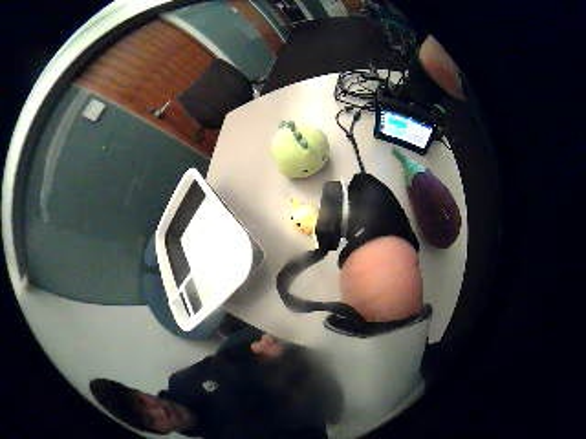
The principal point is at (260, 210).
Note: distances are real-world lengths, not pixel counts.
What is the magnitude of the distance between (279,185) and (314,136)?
14.2 centimetres

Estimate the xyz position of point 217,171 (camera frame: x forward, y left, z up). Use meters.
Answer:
(0.506, 0.160, 0.146)

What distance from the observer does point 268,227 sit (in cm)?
33.0

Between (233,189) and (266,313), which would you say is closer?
(266,313)

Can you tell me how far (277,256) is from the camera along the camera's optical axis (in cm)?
29.7

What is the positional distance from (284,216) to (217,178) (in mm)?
304

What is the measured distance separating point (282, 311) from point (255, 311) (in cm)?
7.0

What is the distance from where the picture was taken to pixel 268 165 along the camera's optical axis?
0.381 metres

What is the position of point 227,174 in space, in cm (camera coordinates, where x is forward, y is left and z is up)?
(46.5, 10.8, 12.0)

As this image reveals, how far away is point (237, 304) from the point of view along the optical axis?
31.3 centimetres

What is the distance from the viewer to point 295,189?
0.317 metres

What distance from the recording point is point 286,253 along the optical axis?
0.947 feet

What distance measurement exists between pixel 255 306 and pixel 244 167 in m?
0.387

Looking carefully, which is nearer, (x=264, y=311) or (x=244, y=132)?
(x=264, y=311)

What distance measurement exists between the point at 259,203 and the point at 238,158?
0.199 m

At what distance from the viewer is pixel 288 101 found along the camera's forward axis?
16.40 inches

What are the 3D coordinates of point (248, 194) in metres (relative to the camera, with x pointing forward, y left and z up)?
(0.391, 0.033, 0.042)

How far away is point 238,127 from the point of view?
0.520m

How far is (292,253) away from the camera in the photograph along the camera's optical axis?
28.3cm

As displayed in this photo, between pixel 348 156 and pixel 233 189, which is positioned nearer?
pixel 348 156

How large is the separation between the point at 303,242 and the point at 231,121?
1.931 feet
